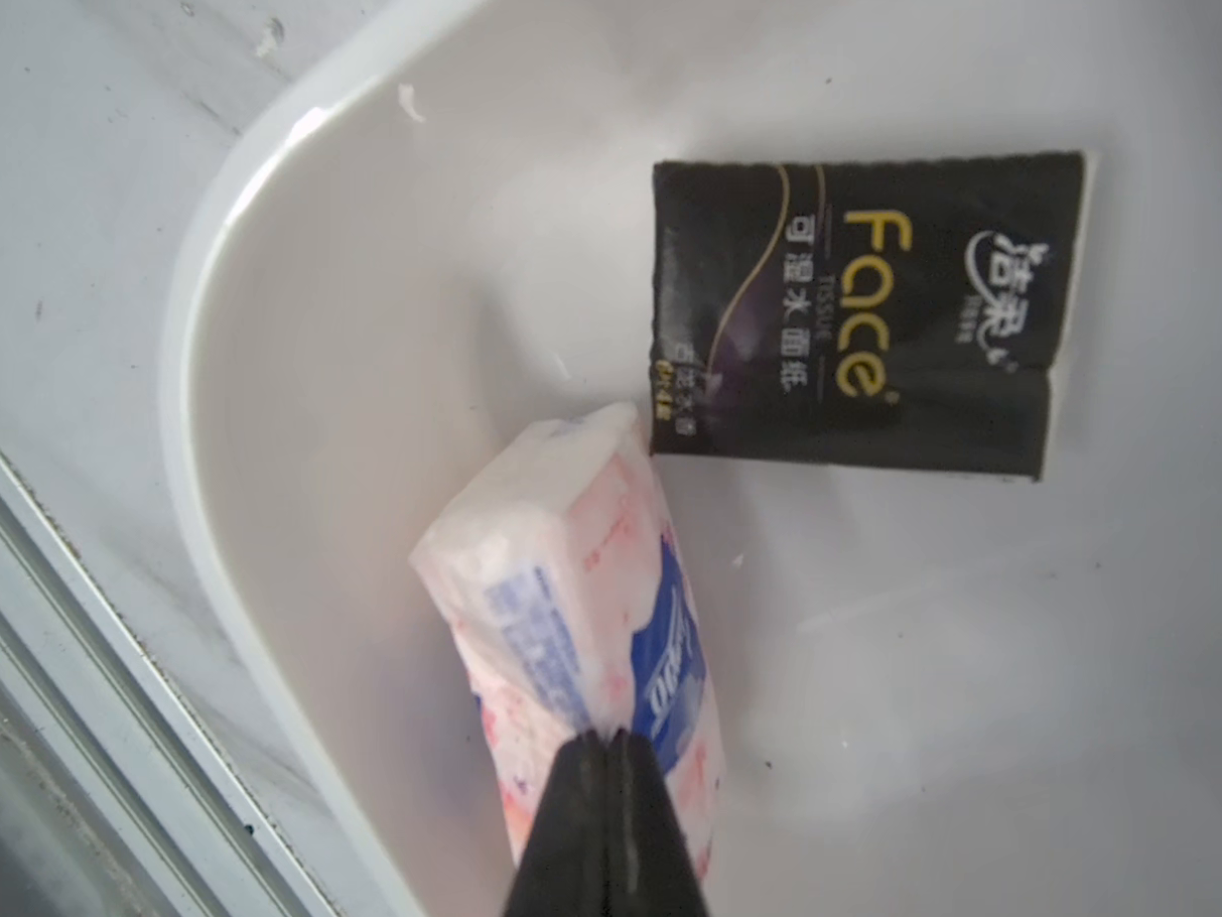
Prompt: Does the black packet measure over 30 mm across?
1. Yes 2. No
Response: 1. Yes

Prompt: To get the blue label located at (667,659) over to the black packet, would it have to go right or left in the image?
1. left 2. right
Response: 2. right

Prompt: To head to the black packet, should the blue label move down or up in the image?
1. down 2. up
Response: 2. up

